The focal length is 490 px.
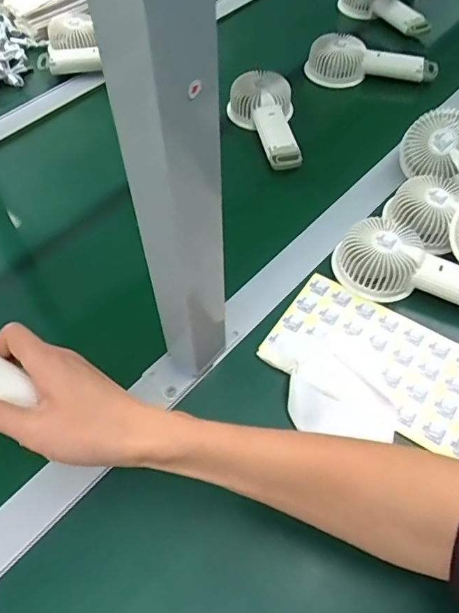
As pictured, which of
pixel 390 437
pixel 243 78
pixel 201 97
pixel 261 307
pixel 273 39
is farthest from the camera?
pixel 273 39

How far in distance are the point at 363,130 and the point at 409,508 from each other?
74.8 cm

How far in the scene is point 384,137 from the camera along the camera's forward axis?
86.5 centimetres

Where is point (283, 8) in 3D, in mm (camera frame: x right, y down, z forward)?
(112, -620, 1015)

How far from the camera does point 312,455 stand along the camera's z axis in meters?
0.323

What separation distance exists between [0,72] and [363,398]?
67.1cm

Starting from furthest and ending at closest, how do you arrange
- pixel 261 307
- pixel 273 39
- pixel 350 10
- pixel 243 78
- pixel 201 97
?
pixel 273 39, pixel 350 10, pixel 243 78, pixel 261 307, pixel 201 97

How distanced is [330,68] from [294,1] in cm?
41.0

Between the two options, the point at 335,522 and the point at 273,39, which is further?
the point at 273,39

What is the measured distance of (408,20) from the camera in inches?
30.25

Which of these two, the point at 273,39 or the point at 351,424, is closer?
the point at 351,424

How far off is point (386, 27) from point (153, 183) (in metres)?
0.727

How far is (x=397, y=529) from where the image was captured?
0.309m

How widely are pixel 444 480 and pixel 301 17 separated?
100.9cm

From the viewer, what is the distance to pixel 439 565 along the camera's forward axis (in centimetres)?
31.5

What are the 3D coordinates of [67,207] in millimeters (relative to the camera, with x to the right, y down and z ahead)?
(-242, -148, 732)

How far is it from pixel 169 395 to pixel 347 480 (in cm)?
19.0

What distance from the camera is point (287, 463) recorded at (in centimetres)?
32.2

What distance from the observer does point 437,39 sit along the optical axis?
173.4 centimetres

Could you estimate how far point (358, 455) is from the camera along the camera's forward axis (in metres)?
0.327

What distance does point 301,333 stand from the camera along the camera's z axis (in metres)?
0.478

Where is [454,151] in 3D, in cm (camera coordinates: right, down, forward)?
(24.3, -16.7, 53.1)

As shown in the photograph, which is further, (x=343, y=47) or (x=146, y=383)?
(x=343, y=47)
